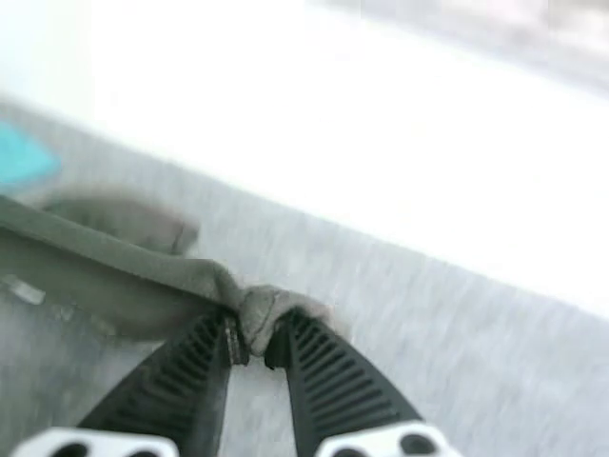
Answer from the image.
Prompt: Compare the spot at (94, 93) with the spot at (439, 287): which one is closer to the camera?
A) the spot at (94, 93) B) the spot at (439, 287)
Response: B)

